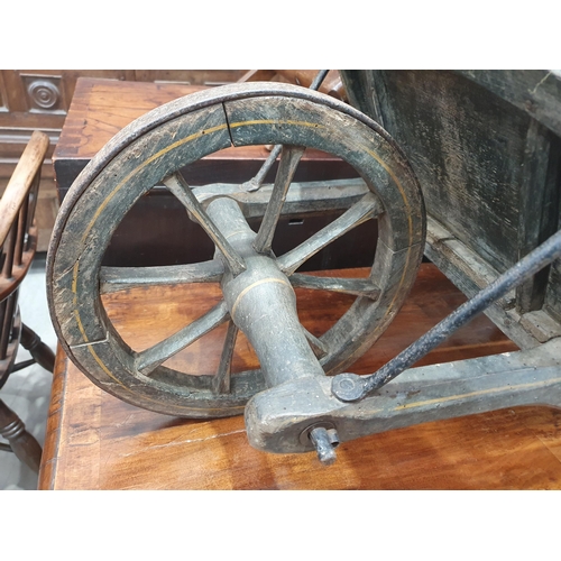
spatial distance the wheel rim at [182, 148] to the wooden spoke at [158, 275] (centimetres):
17.5
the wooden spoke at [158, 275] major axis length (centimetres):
13.7
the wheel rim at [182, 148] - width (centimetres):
38.9
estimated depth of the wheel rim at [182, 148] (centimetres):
84.6
